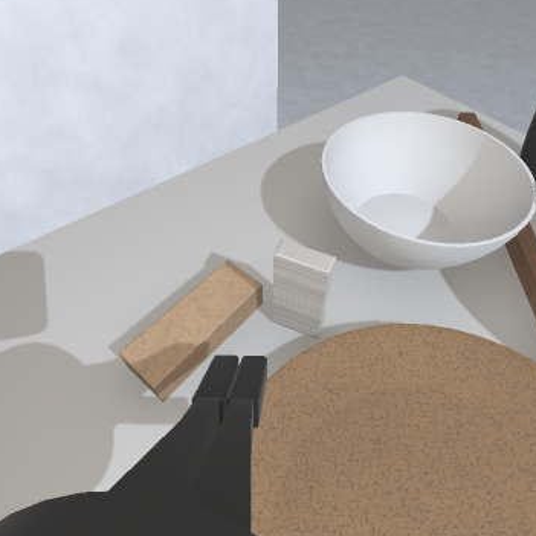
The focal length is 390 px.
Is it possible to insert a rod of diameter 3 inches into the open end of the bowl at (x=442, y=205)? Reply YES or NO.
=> YES
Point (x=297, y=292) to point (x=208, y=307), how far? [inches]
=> 2
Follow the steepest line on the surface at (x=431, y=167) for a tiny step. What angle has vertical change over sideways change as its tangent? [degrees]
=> 59
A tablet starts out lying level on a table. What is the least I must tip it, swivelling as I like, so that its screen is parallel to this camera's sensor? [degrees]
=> 37
